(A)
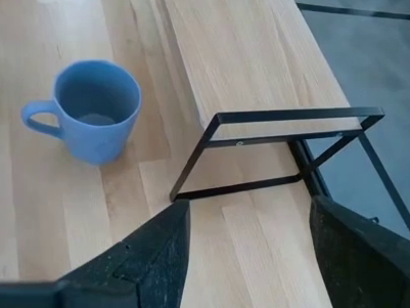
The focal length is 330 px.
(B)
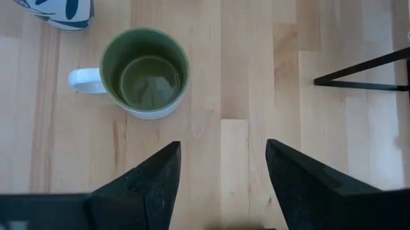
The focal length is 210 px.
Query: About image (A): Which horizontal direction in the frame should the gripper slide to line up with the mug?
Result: left
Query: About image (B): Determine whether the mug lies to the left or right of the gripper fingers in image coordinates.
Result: left
